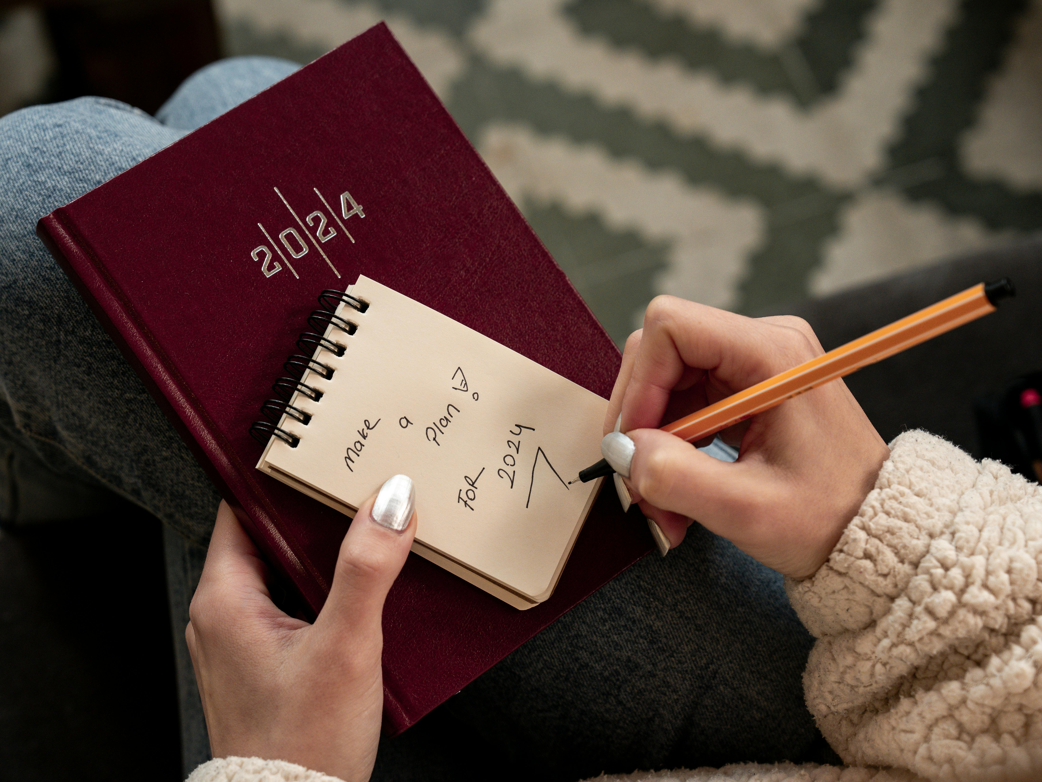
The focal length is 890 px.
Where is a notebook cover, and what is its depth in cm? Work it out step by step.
Pixel: (257, 319)
Edges: (223, 115), (514, 648)
Apparent size = √((514 - 223)² + (648 - 115)²) = 607 px
Real size ≈ 21.3 cm
Distance = focal length × real size / apparent size = 890 × 21.3 / 607 = 31.2 cm
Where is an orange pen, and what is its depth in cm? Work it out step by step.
Pixel: (833, 363)
Edges: (579, 478), (1011, 285)
Apparent size = √((1011 - 579)² + (478 - 285)²) = 473 px
Real size ≈ 14.5 cm
Distance = focal length × real size / apparent size = 890 × 14.5 / 473 = 27.3 cm
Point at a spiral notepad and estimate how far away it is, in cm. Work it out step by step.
Pixel: (438, 435)
Edges: (299, 349), (580, 525)
Apparent size = √((580 - 299)² + (525 - 349)²) = 332 px
Real size ≈ 11.5 cm
Distance = focal length × real size / apparent size = 890 × 11.5 / 332 = 30.8 cm
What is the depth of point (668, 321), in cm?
30.1
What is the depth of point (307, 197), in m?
0.320
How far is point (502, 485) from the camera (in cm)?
31.0
